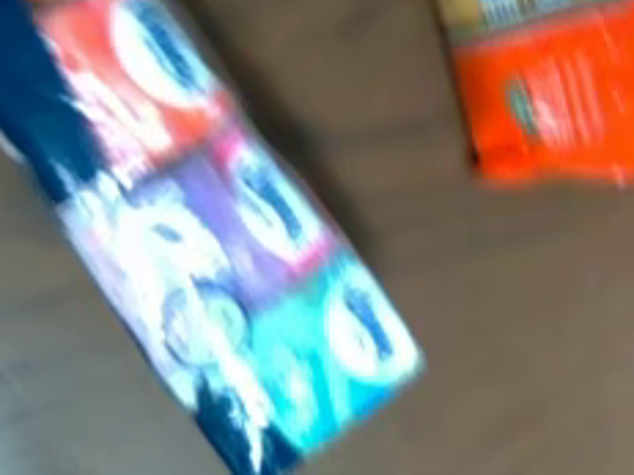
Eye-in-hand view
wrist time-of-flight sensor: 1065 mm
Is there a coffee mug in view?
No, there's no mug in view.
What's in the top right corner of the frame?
A bright orange packet
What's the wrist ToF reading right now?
The wrist time-of-flight sensor reads 1065 mm.
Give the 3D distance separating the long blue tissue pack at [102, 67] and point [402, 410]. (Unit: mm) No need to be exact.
185 mm
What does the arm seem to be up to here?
Possibly picking up or sorting packets
